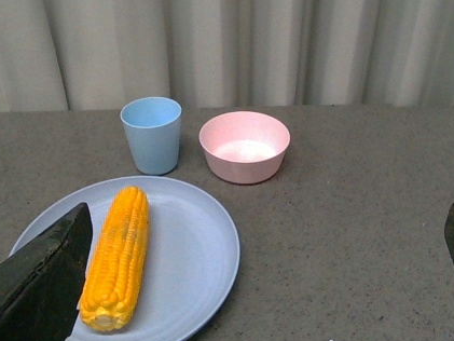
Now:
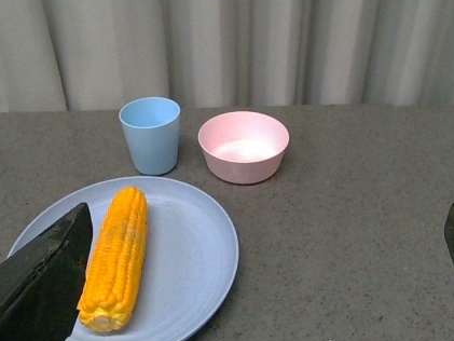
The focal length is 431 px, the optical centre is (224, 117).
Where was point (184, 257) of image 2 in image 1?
[186, 256]
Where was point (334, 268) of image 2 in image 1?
[335, 267]
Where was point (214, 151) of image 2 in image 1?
[215, 151]
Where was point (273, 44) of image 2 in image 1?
[274, 44]
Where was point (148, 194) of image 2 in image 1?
[149, 194]
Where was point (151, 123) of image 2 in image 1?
[152, 123]
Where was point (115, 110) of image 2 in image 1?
[116, 110]
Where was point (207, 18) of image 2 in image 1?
[208, 18]
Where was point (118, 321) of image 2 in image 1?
[119, 320]
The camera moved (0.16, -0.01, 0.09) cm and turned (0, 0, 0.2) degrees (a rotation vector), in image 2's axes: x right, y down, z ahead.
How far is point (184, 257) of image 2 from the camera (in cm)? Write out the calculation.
In image 1: (186, 256)
Lens distortion: small
With the camera's turn undone = (186, 256) rotated by (0, 0, -0.2) degrees = (186, 256)
Shift in x = 186 - 184 = 2 px, too small to triangulate
Depth ~ 44.0 cm
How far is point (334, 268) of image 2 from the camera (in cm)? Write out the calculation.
In image 1: (335, 267)
Lens distortion: small
With the camera's turn undone = (335, 267) rotated by (0, 0, -0.2) degrees = (336, 267)
Shift in x = 336 - 334 = 2 px, too small to triangulate
Depth ~ 43.3 cm
